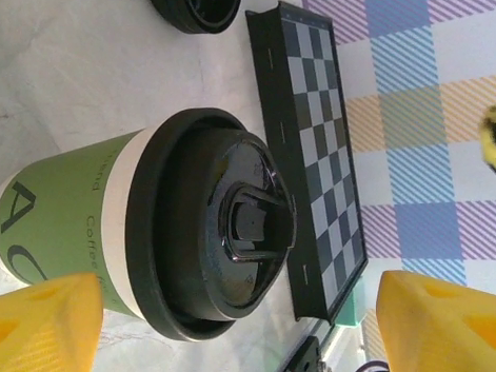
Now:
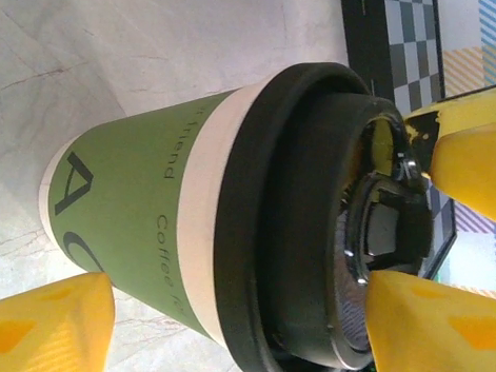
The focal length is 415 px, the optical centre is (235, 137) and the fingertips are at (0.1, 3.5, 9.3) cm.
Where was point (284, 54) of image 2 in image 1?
[202, 102]
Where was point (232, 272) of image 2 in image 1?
[138, 250]
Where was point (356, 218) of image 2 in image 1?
[225, 212]
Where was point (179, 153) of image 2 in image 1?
[103, 172]
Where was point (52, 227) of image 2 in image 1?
out of view
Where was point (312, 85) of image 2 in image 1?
[194, 123]
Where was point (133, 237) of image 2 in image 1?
[68, 236]
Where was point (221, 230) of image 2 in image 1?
[130, 221]
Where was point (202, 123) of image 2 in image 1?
[120, 151]
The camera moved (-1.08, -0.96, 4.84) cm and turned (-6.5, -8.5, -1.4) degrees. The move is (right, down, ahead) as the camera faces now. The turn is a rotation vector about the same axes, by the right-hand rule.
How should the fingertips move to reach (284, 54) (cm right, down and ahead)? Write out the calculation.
In image 1: (202, 102)
Lens distortion: small
Without the rotation = (202, 102) rotated by (6.5, 8.5, 1.4) degrees = (265, 54)
Parallax in x = 265 - 284 = -19 px
Pixels from centre = 265 - 235 = 30 px
Depth = (focal length * move right - pixels from centre * move ahead) / parallax = (415 * (-1.08) - 30 * 4.84) / (-19) = (-448.2 - 145.2) / (-19) = -593.4 / (-19) = 31.2 cm
Right of the camera = (x - centre x) * depth / focal length = (284 - 235) * 31.2 / 415 = 3.7 cm
Down from the camera = (y - centre y) * depth / focal length = (54 - 137) * 31.2 / 415 = -6.2 cm
Offset = (right, down, depth) - fingertips = (3.7, -6.2, 31.2) - (0.1, 3.5, 9.3) = (3.6, -9.7, 21.9) cm
Between the fingers? no
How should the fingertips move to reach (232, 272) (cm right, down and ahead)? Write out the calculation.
In image 1: (138, 250)
Lens distortion: small
Without the rotation = (138, 250) rotated by (6.5, 8.5, 1.4) degrees = (201, 197)
Parallax in y = 197 - 272 = -75 px
Pixels from centre = 197 - 137 = 60 px
Depth = (focal length * move down - pixels from centre * move ahead) / parallax = (415 * (-0.96) - 60 * 4.84) / (-75) = (-398.4 - 290.4) / (-75) = -688.8 / (-75) = 9.2 cm
Right of the camera = (x - centre x) * depth / focal length = (232 - 235) * 9.2 / 415 = -0.1 cm
Down from the camera = (y - centre y) * depth / focal length = (272 - 137) * 9.2 / 415 = 3.0 cm
Offset = (right, down, depth) - fingertips = (-0.1, 3.0, 9.2) - (0.1, 3.5, 9.3) = (-0.2, -0.5, -0.1) cm
Between the fingers? yes
